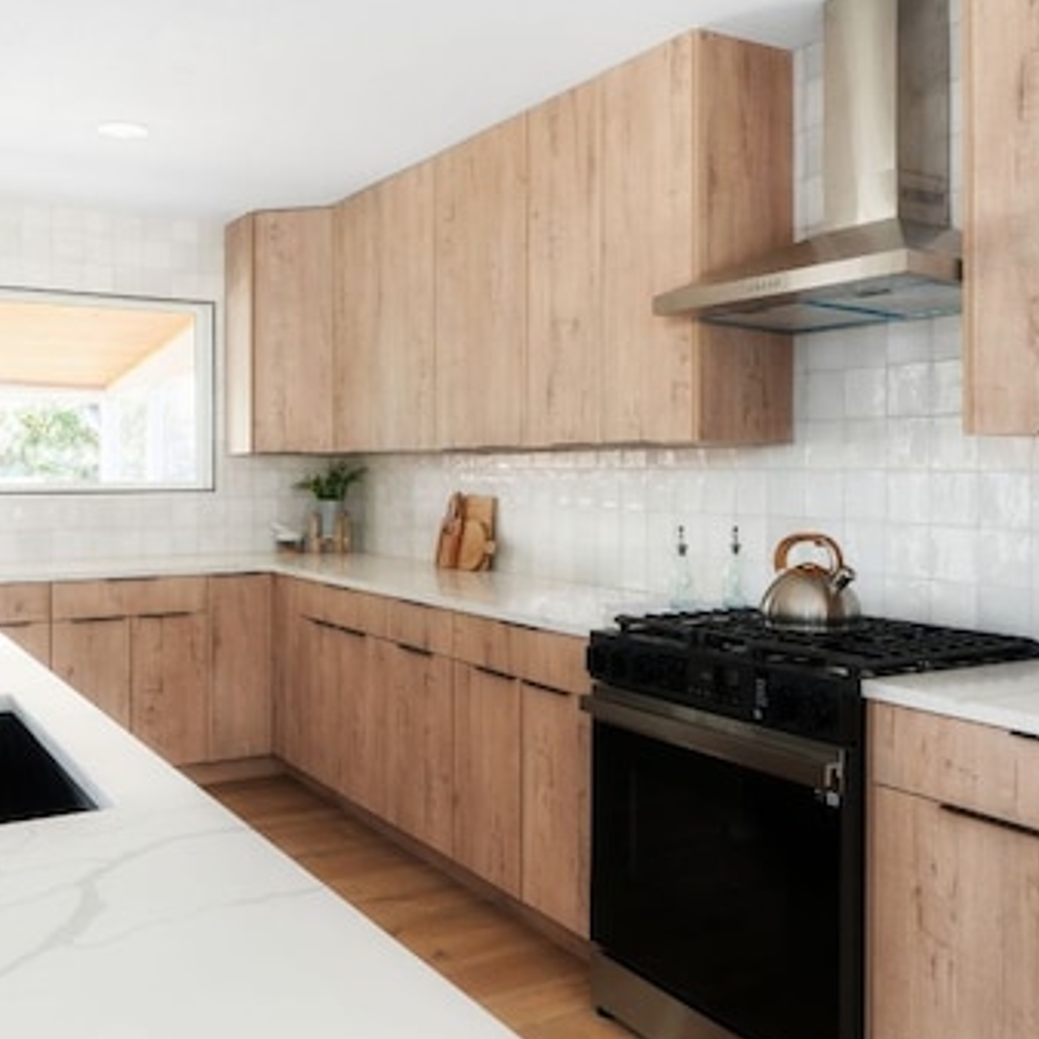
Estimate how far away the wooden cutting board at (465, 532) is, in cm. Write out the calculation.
Edges: (465, 492), (465, 572)
Real size ≈ 30.4 cm
Size in pixels = 572 − 492 = 80 px
Focal length ≈ 1160 px
Distance = focal length × real size / size in pixels = 1160 × 30.4 / 80 = 440.8 cm
